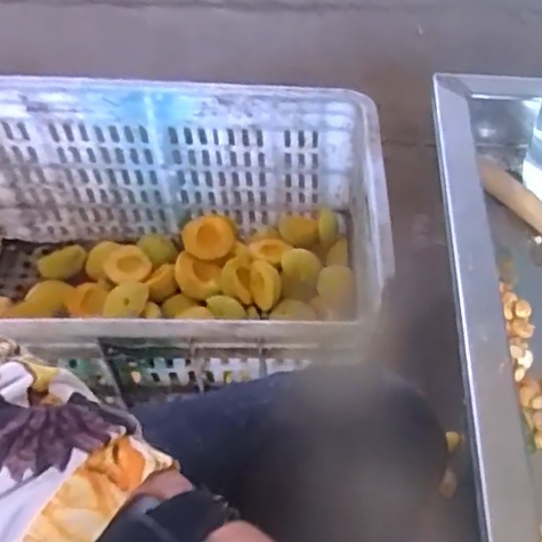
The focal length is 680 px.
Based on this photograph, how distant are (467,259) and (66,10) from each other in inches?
50.79

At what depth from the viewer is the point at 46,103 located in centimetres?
85.0

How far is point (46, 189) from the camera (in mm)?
960

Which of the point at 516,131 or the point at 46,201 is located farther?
the point at 46,201

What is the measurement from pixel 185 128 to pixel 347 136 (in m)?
0.20

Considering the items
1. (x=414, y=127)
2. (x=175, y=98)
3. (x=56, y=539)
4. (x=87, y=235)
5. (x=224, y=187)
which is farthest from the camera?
(x=414, y=127)

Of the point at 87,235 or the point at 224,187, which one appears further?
the point at 87,235

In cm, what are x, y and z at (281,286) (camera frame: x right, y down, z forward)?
(1.7, 2.1, 89.9)

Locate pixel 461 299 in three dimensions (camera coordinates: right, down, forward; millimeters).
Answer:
(116, 17, 400)

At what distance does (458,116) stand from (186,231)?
50.6cm

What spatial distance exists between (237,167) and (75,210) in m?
0.24

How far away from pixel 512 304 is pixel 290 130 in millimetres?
470

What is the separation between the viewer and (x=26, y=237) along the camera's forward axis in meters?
1.04

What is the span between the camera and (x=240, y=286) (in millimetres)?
915

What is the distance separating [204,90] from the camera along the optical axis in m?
0.83

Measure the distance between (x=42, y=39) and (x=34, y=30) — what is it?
2.1 centimetres

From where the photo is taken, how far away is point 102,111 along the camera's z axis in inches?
33.76

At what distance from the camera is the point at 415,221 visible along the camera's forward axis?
1038 mm

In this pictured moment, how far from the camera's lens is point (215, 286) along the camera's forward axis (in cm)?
92.5

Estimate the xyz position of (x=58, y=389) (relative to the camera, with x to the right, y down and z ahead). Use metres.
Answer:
(-0.089, 0.051, 0.311)

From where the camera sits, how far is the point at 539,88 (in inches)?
20.65

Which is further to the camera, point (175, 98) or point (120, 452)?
point (175, 98)

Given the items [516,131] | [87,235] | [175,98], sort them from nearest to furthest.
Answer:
[516,131] < [175,98] < [87,235]
